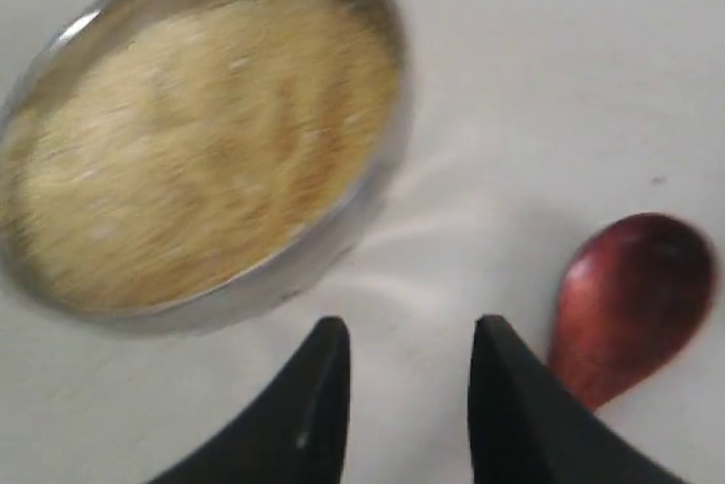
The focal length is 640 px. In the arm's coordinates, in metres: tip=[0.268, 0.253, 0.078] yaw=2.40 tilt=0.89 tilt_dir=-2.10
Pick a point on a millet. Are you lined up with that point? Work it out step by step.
Millet: at (196, 141)
Where the gripper would land if lowered straight down: (478, 435)
Error right in the image: about -0.091 m
Error up in the image: about 0.094 m
Image right, in the arm's axes = (cos(yaw), sin(yaw)) = (cos(2.40), sin(2.40)) = (-0.737, 0.675)
Image up, in the arm's axes = (-sin(yaw), cos(yaw)) = (-0.675, -0.737)
Move = error right * image right + error up * image up = -0.091 * (-0.737, 0.675) + 0.094 * (-0.675, -0.737) = (0.004, -0.131) m
Goal = tip + move = (0.268, 0.253) + (0.004, -0.131) = (0.272, 0.122) m
Distance to move = sqrt(0.004^2 + (-0.131)^2) = 0.131 m
Lined up (within 0.02 m)? 0.131 >= 0.02, so no
